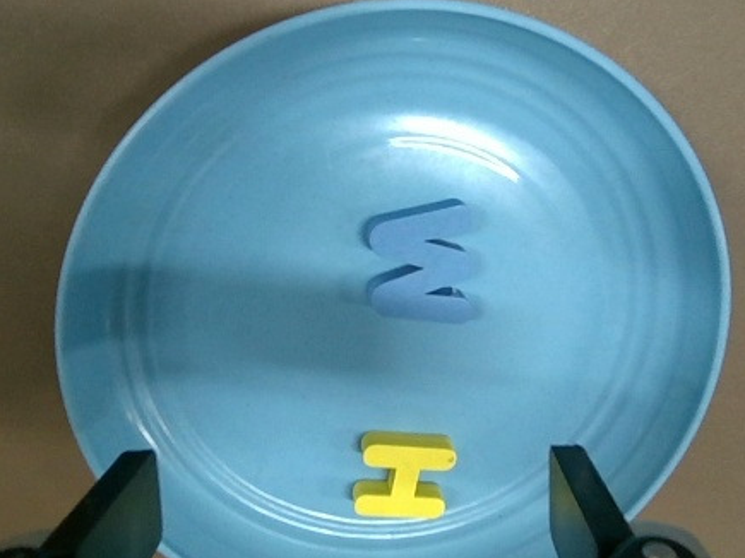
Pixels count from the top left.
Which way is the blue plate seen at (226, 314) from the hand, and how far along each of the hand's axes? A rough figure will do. 4 cm to the left; 2 cm up; 4 cm forward.
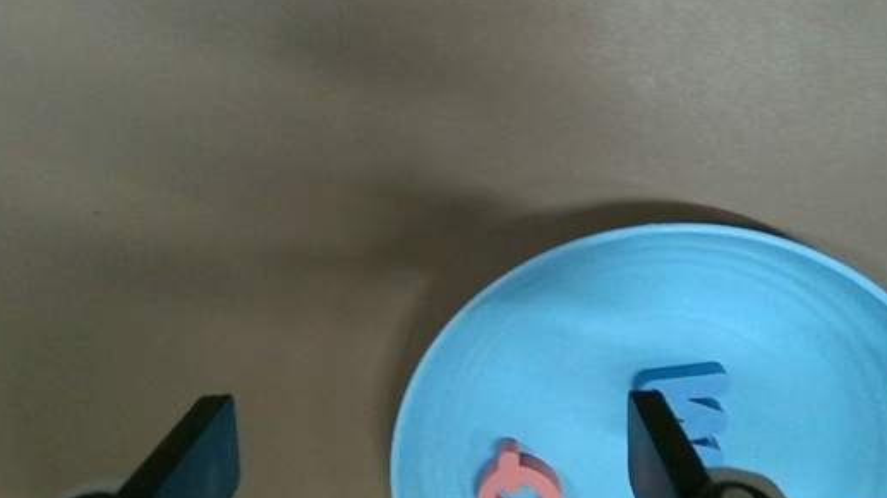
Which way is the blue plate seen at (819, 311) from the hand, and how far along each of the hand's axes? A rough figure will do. 13 cm to the right; 0 cm up; 6 cm forward.
